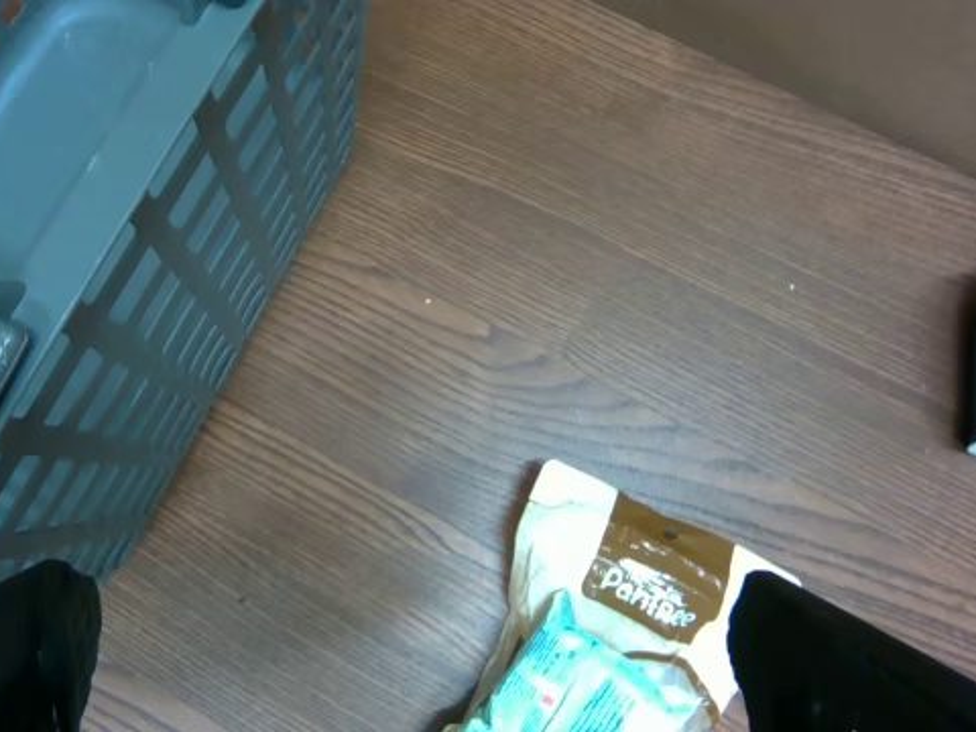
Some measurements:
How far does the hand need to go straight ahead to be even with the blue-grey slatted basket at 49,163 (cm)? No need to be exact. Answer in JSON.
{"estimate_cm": 36}
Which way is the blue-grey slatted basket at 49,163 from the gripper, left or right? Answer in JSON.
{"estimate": "left"}
